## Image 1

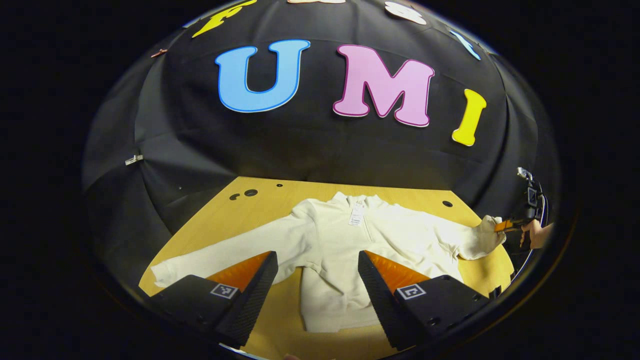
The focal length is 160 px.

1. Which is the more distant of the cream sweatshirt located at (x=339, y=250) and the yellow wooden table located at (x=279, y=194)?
the yellow wooden table
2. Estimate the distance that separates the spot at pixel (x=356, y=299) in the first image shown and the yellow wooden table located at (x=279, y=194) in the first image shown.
48.5 cm
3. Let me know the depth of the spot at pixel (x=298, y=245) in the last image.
35.2 cm
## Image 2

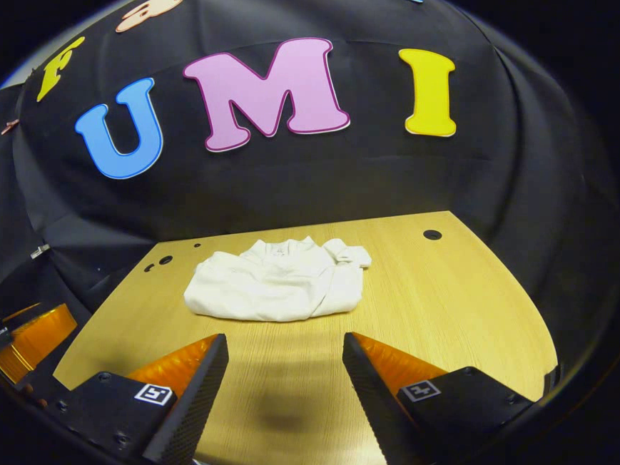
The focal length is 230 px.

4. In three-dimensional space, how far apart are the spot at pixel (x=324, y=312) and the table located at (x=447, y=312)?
23.8 cm
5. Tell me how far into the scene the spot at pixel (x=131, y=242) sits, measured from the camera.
70.2 cm
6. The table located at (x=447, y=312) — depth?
35.0 cm
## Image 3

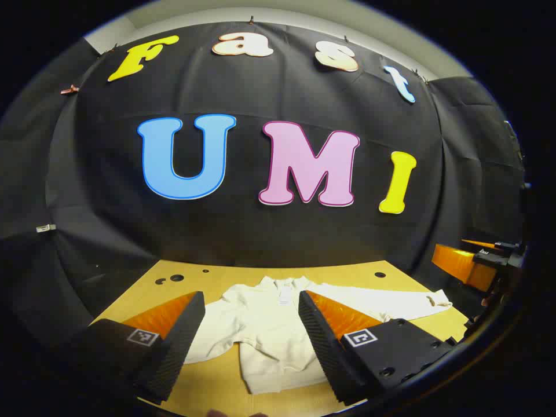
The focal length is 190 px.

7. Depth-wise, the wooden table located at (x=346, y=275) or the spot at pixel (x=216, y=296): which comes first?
the spot at pixel (x=216, y=296)
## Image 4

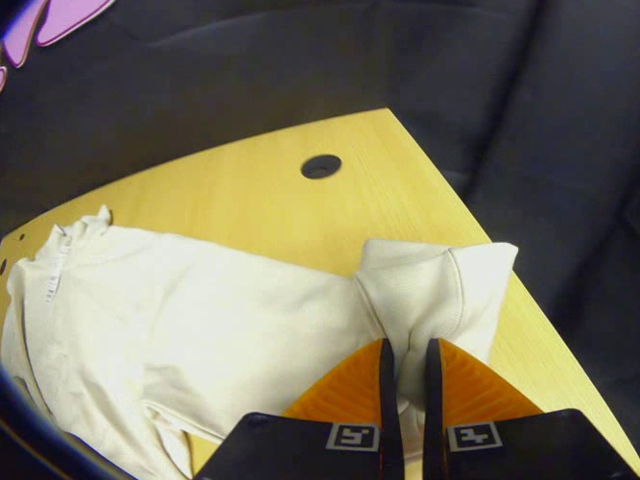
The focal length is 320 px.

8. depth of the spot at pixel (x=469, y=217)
27.4 cm
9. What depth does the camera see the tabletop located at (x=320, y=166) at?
37.9 cm
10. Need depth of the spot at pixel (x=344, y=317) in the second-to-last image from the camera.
10.0 cm
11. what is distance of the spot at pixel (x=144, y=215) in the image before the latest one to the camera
58.1 cm
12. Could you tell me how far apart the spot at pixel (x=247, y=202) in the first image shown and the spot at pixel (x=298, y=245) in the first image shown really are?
29.2 cm
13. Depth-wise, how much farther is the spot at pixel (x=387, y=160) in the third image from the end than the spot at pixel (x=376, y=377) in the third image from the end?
50.7 cm
